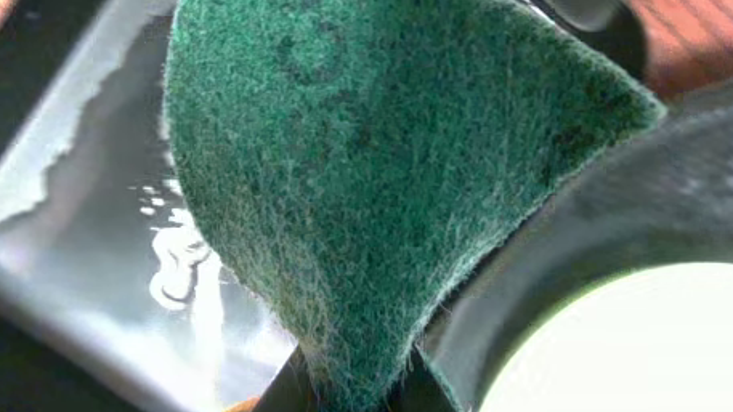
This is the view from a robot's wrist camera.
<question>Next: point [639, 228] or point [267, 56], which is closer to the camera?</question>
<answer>point [267, 56]</answer>
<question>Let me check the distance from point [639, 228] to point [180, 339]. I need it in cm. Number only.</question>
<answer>21</answer>
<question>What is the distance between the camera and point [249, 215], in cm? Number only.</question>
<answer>8</answer>
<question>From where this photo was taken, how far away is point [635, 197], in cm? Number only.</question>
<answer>23</answer>
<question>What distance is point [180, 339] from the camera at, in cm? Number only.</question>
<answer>24</answer>
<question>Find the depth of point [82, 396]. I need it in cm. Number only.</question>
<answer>24</answer>
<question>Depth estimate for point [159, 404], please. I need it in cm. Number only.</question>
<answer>25</answer>
